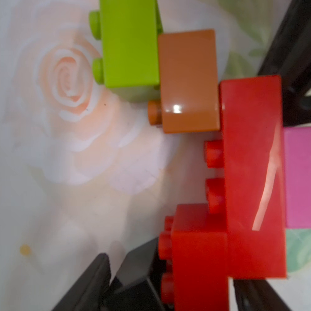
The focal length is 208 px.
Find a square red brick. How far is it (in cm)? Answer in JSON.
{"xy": [199, 264], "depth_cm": 7.1}
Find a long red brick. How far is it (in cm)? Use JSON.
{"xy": [254, 176], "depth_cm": 7.1}
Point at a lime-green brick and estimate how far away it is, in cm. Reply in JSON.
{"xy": [127, 38], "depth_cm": 7.8}
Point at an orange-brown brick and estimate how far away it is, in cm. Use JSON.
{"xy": [187, 80], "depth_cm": 7.5}
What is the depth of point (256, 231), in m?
0.070
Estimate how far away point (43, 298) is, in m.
0.116
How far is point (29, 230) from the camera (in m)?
0.115
